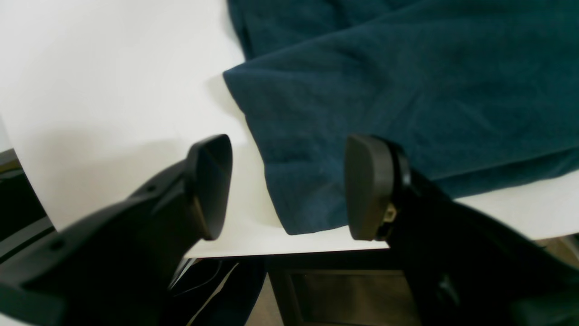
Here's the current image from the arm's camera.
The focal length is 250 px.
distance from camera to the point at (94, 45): 170 millimeters
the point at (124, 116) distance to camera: 185 millimeters
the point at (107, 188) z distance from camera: 220 millimeters
